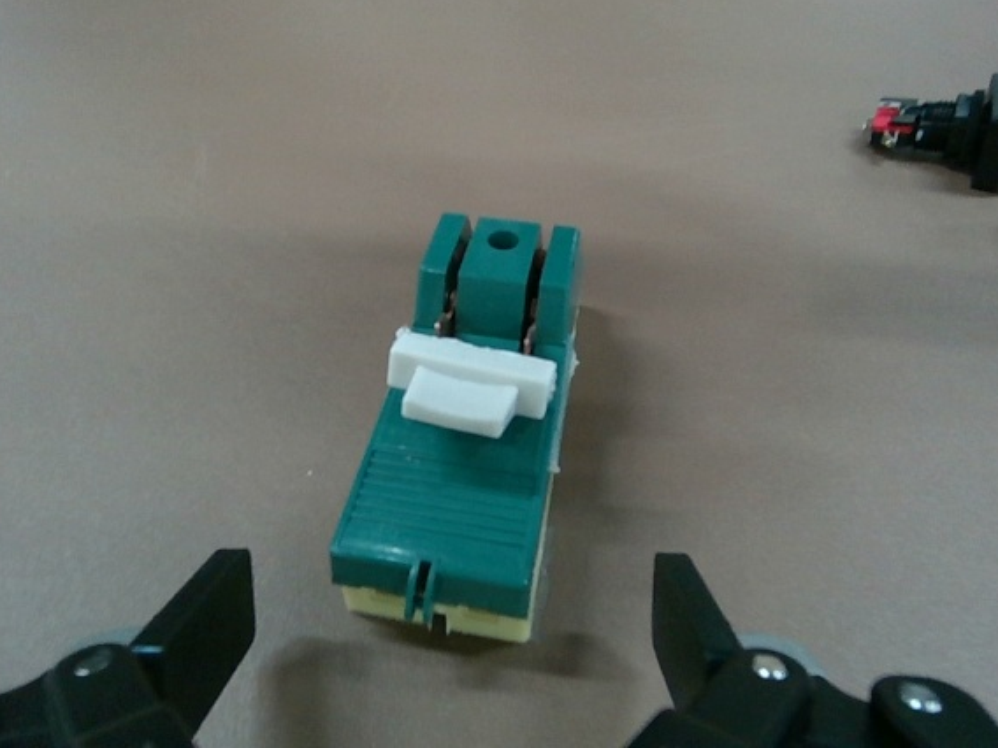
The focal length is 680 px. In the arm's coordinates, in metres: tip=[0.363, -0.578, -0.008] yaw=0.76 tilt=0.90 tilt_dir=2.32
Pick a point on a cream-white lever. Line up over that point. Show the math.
Cream-white lever: at (468, 385)
Spot straight below the gripper: (452, 591)
Offset right in the image ≈ 0.004 m
Offset up in the image ≈ 0.026 m
Image right, in the arm's axes = (cos(yaw), sin(yaw)) = (cos(0.76), sin(0.76)) = (0.725, 0.689)
Image up, in the arm's axes = (-sin(yaw), cos(yaw)) = (-0.689, 0.725)
Move = offset right · image right + offset up · image up = 0.004 · (0.725, 0.689) + 0.026 · (-0.689, 0.725) = (-0.015, 0.022) m
Goal = tip + move = (0.363, -0.578) + (-0.015, 0.022) = (0.348, -0.556) m
Distance to move = √((-0.015)² + 0.022²) = 0.027 m
Lined up to begin with (within 0.02 m)? 0.027 ≥ 0.02, so no
